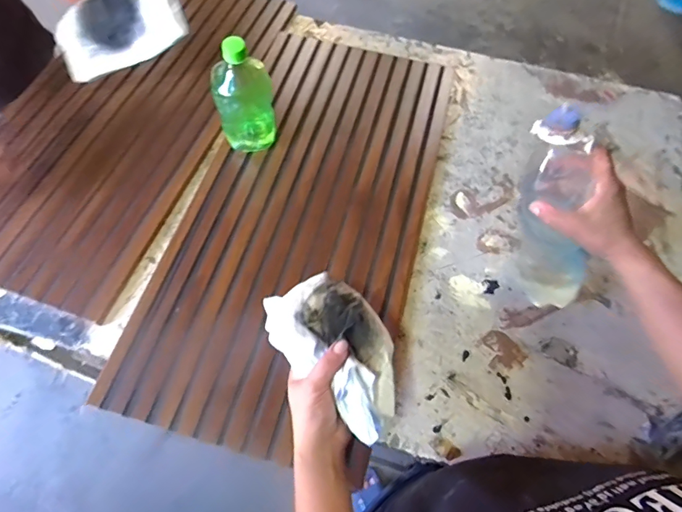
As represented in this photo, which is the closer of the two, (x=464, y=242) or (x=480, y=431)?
(x=480, y=431)

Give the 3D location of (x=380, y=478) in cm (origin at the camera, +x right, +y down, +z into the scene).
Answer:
(11.9, 66.2, 128.5)

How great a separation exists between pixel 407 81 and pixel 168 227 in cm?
51.6

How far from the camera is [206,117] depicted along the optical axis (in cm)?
78.3

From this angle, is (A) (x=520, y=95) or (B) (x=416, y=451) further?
(A) (x=520, y=95)

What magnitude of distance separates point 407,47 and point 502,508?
0.86m

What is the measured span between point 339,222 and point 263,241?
0.405 feet

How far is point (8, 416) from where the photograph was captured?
1336 millimetres

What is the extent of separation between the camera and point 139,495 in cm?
121.5

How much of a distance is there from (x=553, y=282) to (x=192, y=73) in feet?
2.43

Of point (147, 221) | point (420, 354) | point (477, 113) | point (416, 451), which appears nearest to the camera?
point (416, 451)

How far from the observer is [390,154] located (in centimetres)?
74.9

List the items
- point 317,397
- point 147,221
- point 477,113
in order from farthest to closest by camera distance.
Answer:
point 477,113, point 147,221, point 317,397

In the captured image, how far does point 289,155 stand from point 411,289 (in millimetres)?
313

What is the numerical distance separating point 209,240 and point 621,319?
650 mm

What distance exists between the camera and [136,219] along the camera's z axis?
2.292 ft

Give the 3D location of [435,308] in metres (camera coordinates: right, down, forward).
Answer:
(0.142, 0.080, 0.652)

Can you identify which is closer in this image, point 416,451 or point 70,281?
point 416,451

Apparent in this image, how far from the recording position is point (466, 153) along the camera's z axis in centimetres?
79.5

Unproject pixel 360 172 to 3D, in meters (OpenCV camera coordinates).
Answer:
(0.033, -0.141, 0.728)

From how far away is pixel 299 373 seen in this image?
454mm

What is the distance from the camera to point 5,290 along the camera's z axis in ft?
2.06

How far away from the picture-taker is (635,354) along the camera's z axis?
2.078ft
